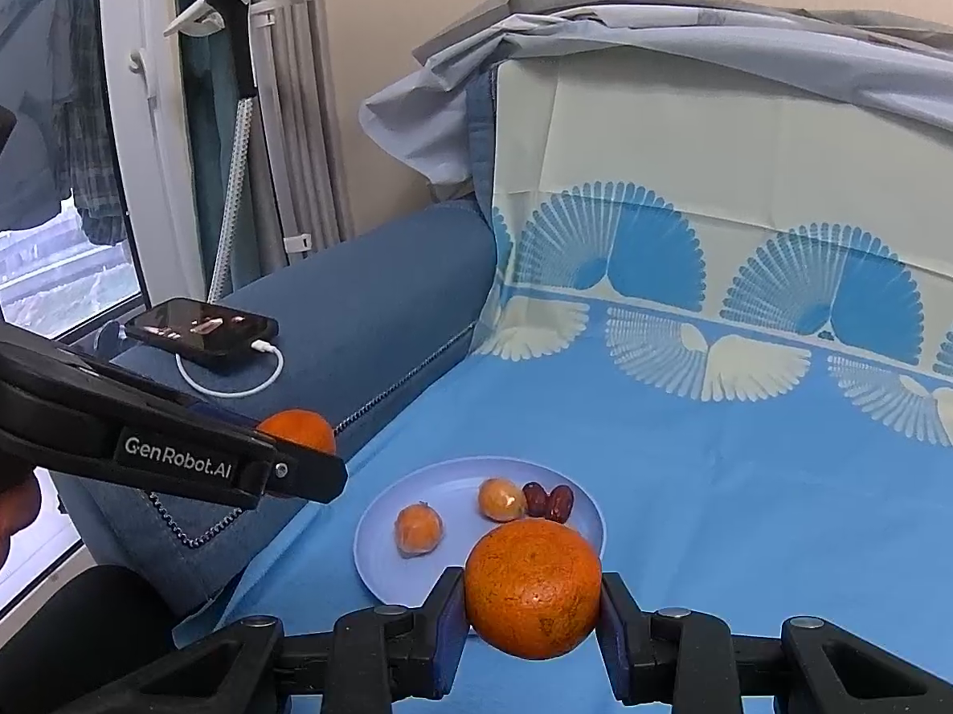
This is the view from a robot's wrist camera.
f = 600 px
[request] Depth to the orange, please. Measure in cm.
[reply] 12.7
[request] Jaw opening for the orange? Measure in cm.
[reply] 3.0
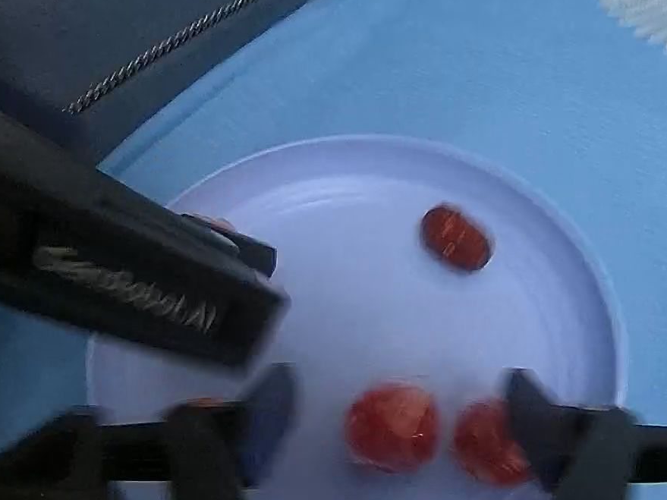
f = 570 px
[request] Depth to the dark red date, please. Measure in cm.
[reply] 24.0
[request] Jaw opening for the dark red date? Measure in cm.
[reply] 2.3
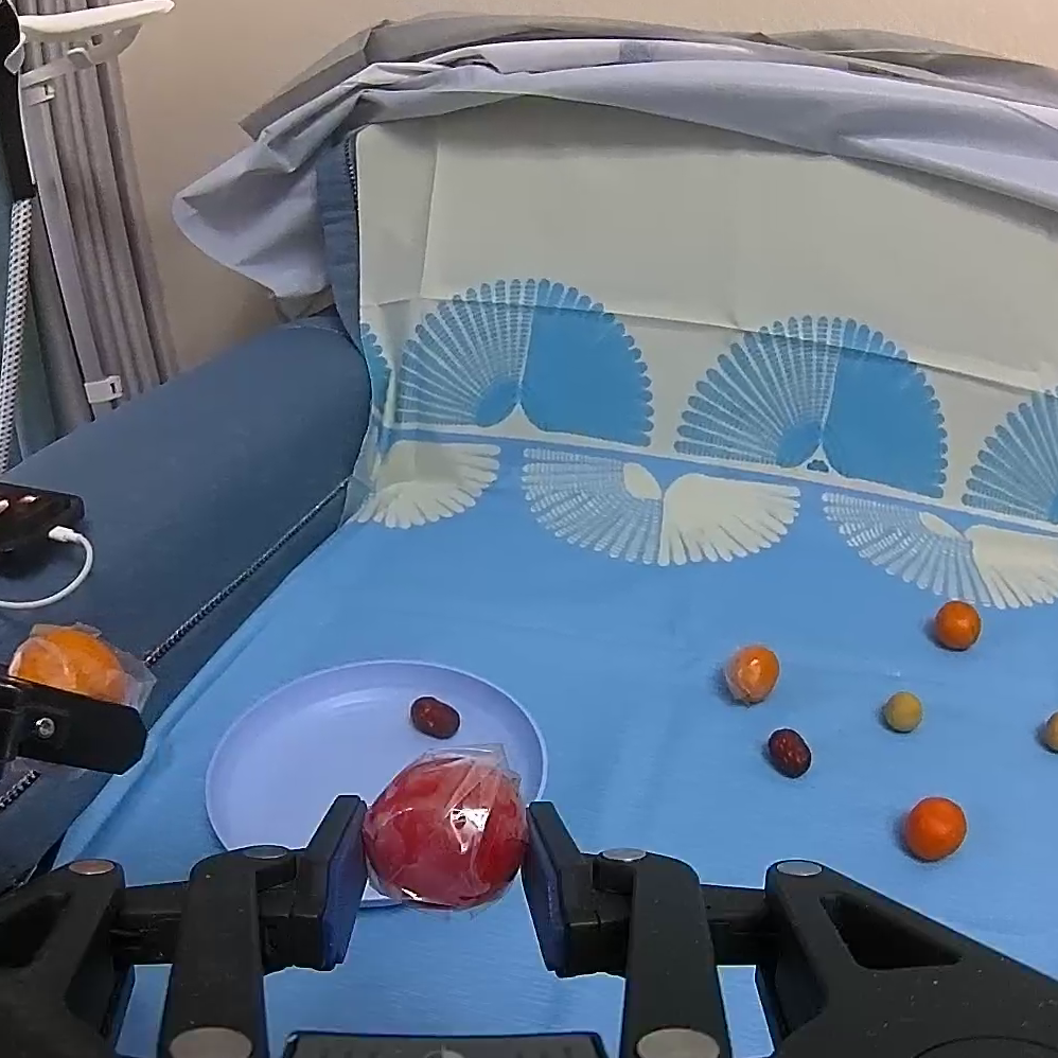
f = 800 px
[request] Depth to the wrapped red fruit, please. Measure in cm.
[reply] 12.7
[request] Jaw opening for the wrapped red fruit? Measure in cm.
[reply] 2.8
